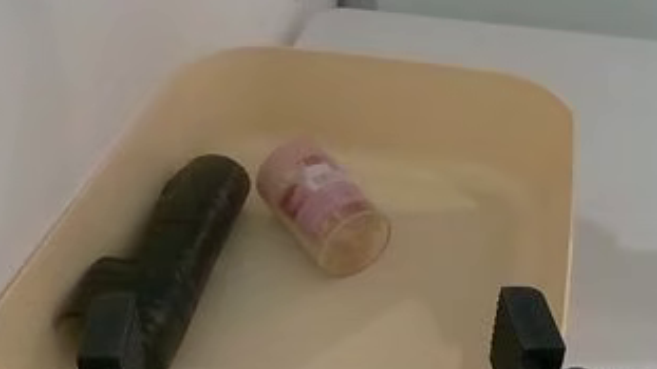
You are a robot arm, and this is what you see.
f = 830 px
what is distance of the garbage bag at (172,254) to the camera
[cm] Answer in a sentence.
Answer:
The estimated depth of the garbage bag at (172,254) from the camera is 43.9 centimeters.
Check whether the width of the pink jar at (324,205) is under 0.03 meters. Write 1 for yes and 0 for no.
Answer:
0
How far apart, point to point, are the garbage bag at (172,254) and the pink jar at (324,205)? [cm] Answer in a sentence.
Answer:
Measured point to point, the garbage bag at (172,254) and the pink jar at (324,205) are 9.3 centimeters apart.
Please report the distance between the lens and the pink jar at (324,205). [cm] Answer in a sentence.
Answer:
The z-distance from the camera to the pink jar at (324,205) is 47.6 centimeters.
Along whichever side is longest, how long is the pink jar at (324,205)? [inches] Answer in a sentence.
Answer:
The physical length of the pink jar at (324,205) comes to roughly 3.6 inches.
